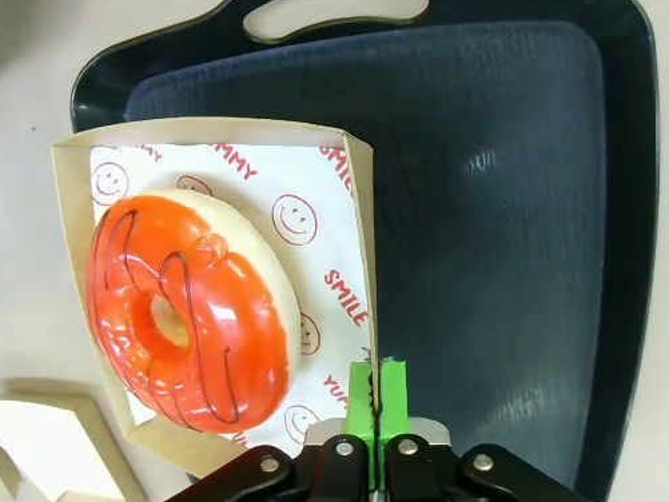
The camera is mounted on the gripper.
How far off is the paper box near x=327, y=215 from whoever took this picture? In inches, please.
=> 5.9 in.
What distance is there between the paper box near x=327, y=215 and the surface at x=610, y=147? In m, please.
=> 0.155 m.
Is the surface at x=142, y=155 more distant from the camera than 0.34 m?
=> No.
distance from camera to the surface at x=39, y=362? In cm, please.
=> 33.5 cm.
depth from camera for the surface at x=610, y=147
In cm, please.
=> 20.9 cm.
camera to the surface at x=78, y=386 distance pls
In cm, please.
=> 33.5 cm.
